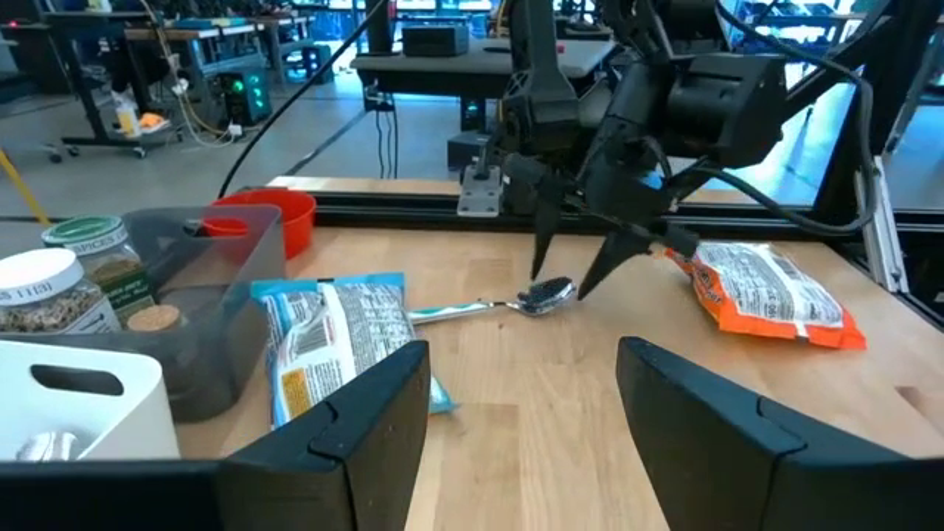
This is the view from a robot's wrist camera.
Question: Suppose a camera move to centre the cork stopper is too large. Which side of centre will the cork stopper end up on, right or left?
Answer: right

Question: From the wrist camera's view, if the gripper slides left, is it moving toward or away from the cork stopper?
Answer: toward

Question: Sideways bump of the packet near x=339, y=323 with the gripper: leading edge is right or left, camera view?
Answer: left

